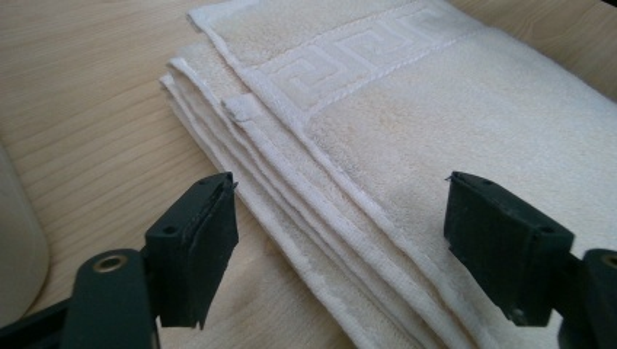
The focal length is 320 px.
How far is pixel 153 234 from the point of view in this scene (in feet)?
0.21

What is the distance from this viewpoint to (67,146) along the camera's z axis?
0.534ft

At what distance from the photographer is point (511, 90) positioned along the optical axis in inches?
5.95

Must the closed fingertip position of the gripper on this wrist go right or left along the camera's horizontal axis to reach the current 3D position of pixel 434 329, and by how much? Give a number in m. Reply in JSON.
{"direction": "right", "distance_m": 0.024}

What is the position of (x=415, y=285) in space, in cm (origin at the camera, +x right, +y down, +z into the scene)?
(3.5, 3.6, 10.3)

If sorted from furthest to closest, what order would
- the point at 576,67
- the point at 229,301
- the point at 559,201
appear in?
the point at 576,67
the point at 229,301
the point at 559,201

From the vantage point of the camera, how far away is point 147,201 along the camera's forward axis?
150mm

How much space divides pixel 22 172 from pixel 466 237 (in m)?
0.20

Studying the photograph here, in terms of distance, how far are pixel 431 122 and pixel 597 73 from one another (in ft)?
0.64

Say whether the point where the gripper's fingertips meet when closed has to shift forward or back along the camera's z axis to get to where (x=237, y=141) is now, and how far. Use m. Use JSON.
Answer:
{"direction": "forward", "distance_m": 0.021}

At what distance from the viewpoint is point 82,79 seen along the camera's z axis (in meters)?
0.19

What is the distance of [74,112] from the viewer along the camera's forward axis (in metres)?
0.17

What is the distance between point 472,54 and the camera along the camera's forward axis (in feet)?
0.54

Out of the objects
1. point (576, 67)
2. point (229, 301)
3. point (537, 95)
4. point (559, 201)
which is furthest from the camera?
point (576, 67)

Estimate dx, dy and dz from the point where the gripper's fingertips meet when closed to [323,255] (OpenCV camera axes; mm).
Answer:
(-4, 23, 5)

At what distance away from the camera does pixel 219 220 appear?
0.278 feet

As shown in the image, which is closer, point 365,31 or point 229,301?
point 229,301

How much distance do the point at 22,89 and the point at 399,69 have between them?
0.691 feet

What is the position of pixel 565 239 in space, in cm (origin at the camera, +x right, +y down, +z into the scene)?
(5.2, 1.3, 6.3)

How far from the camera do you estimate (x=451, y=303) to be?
0.273 ft

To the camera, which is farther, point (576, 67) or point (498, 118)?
point (576, 67)

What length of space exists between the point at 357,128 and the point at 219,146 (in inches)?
2.49

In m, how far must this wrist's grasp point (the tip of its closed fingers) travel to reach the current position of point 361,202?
0.01

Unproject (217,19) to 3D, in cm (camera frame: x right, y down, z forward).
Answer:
(-4.7, -8.0, 16.1)

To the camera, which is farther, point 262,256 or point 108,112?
point 108,112

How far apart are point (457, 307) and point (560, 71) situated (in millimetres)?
150

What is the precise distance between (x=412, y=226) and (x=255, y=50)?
0.11 metres
